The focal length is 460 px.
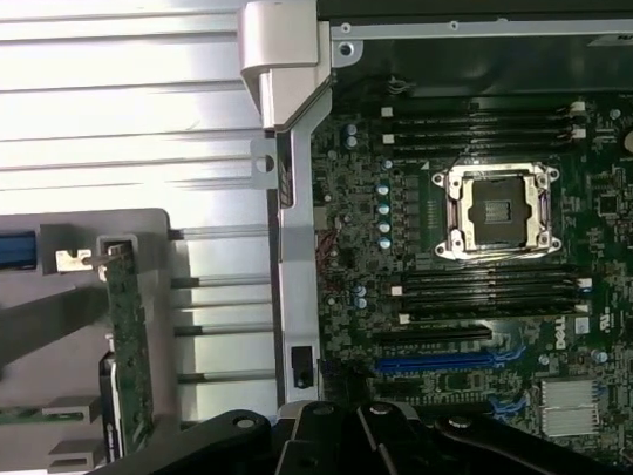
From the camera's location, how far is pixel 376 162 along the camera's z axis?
1.174 feet

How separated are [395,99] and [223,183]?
151 mm

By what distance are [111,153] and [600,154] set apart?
1.293 ft

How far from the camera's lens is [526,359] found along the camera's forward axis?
36.9 centimetres

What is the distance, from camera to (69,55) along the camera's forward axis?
370mm

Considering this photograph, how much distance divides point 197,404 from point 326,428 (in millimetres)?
317

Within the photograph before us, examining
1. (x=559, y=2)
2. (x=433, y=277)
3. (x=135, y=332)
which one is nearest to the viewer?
(x=559, y=2)

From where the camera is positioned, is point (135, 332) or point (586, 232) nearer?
point (135, 332)

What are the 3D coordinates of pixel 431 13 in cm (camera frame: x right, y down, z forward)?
(5.3, -10.2, 20.8)

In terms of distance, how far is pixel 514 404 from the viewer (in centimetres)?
36.8

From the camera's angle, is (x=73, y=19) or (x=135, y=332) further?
(x=73, y=19)

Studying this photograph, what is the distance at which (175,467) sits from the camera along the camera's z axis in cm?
8.4

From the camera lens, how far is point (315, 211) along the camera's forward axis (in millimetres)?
328

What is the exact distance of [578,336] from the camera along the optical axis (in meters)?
0.370

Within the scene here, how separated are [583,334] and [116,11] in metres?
0.459

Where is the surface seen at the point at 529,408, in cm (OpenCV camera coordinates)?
(17.2, 13.9, 37.0)

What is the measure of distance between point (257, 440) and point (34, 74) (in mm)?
389

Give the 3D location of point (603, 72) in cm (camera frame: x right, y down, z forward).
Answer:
(19.2, -11.1, 30.3)

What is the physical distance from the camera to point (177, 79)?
0.372 meters

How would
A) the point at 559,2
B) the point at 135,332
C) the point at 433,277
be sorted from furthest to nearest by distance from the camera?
the point at 433,277 > the point at 135,332 > the point at 559,2

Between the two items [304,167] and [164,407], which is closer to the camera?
[304,167]

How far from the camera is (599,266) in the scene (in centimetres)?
36.8

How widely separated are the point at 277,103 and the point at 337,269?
0.175 metres
